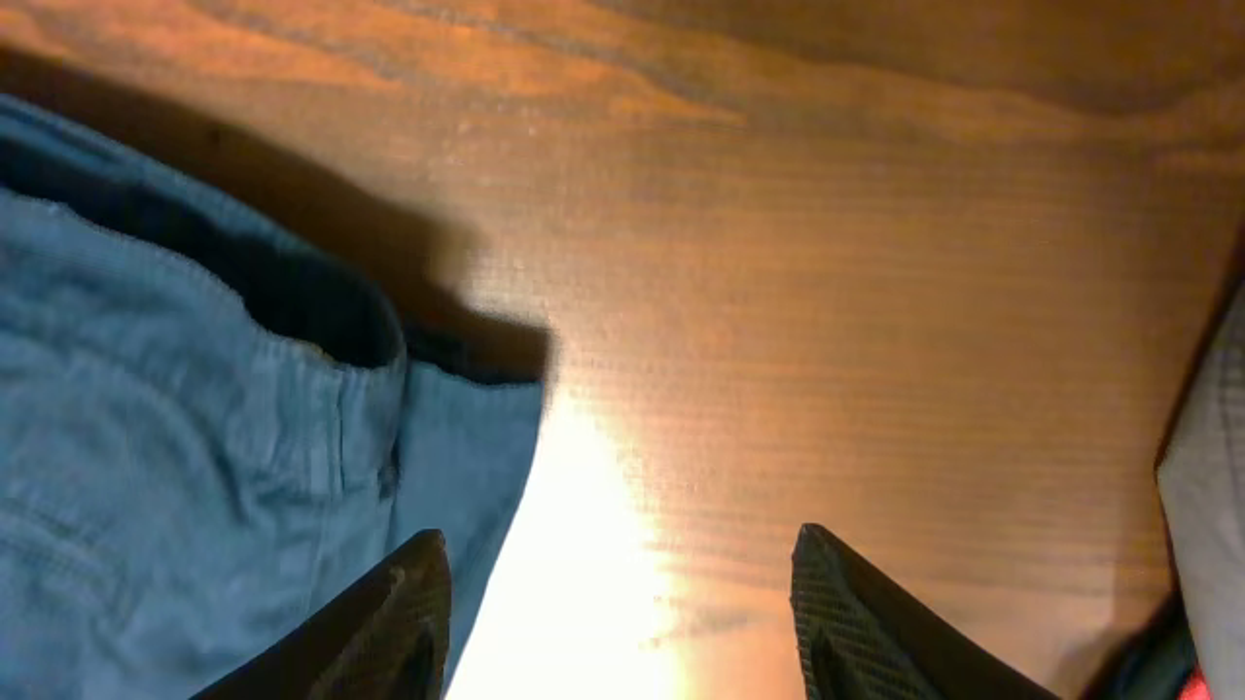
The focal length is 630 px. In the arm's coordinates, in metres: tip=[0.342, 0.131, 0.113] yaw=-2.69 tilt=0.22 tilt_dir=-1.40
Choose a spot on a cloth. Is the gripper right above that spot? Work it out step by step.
Cloth: at (240, 446)
Where the gripper would land: (595, 371)
Error right in the picture ≈ -0.118 m
Error up in the picture ≈ -0.024 m
Picture right, in the arm's axes = (cos(yaw), sin(yaw)) = (cos(-2.69), sin(-2.69)) = (-0.900, -0.436)
Picture up, in the arm's axes = (-sin(yaw), cos(yaw)) = (0.436, -0.900)
Move = error right * picture right + error up * picture up = -0.118 * (-0.900, -0.436) + (-0.024) * (0.436, -0.900) = (0.096, 0.073) m
New position = tip + move = (0.342, 0.131) + (0.096, 0.073) = (0.438, 0.204) m
Length of the move = sqrt(0.096^2 + 0.073^2) = 0.121 m
Lined up (within 0.02 m)? 0.121 >= 0.02, so no
